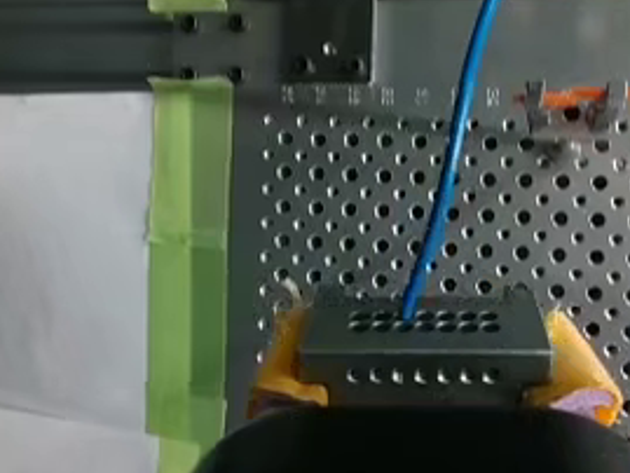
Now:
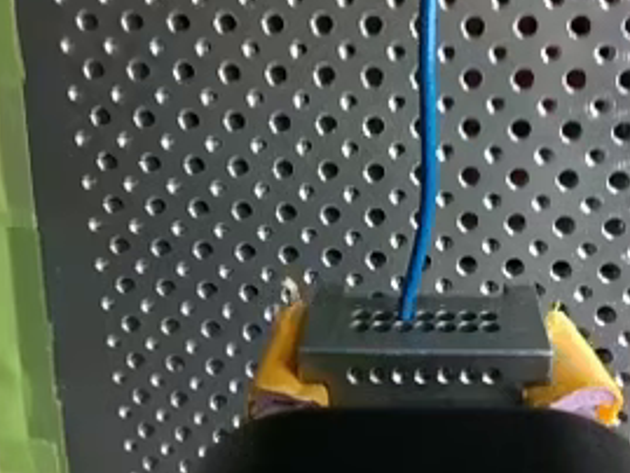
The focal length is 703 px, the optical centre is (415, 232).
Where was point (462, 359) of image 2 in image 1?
moved
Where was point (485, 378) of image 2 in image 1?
moved
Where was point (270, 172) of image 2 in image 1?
out of view
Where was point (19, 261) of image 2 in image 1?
out of view
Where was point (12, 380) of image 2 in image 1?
out of view
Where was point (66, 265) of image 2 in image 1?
out of view
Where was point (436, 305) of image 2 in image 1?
on the gripper
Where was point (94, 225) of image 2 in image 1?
out of view
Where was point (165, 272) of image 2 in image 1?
out of view
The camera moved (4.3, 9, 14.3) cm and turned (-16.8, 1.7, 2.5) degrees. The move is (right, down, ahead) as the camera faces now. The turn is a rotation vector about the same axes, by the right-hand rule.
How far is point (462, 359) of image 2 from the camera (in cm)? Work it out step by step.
Same point in image 1: it moved, so can't triangulate
Depth ≈ 11.1 cm
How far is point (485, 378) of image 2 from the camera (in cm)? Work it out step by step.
Same point in image 1: it moved, so can't triangulate
Depth ≈ 11.4 cm
